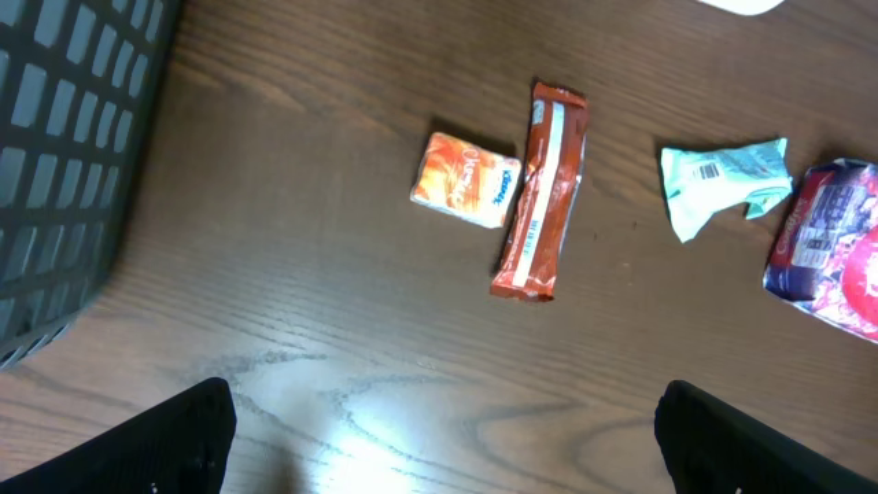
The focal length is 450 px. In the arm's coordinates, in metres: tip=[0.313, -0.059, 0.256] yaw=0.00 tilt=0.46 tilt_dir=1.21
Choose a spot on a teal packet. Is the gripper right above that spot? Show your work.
Teal packet: pixel (718, 179)
Where the gripper would land: (383, 279)
Gap right in the image ≈ 0.270 m
Gap up in the image ≈ 0.086 m
Image right, in the arm's axes = (cos(yaw), sin(yaw)) = (cos(0.00), sin(0.00)) = (1.000, 0.000)
Image up, in the arm's axes = (-sin(yaw), cos(yaw)) = (0.000, 1.000)
Move = gap right × image right + gap up × image up = 0.270 × (1.000, 0.000) + 0.086 × (0.000, 1.000) = (0.270, 0.086) m
Goal = tip + move = (0.313, -0.059) + (0.270, 0.086) = (0.583, 0.027) m
Distance to move = √(0.270² + 0.086²) = 0.283 m
Lined up (within 0.02 m)? 0.283 ≥ 0.02, so no
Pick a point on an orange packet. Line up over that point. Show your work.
Orange packet: pixel (526, 276)
Where the gripper would land: (383, 279)
Gap right in the image ≈ 0.109 m
Gap up in the image ≈ 0.005 m
Image right, in the arm's axes = (cos(yaw), sin(yaw)) = (cos(0.00), sin(0.00)) = (1.000, 0.000)
Image up, in the arm's axes = (-sin(yaw), cos(yaw)) = (0.000, 1.000)
Move = gap right × image right + gap up × image up = 0.109 × (1.000, 0.000) + 0.005 × (0.000, 1.000) = (0.109, 0.005) m
Goal = tip + move = (0.313, -0.059) + (0.109, 0.005) = (0.422, -0.054) m
Distance to move = √(0.109² + 0.005²) = 0.109 m
Lined up already (within 0.02 m)? 0.109 ≥ 0.02, so no
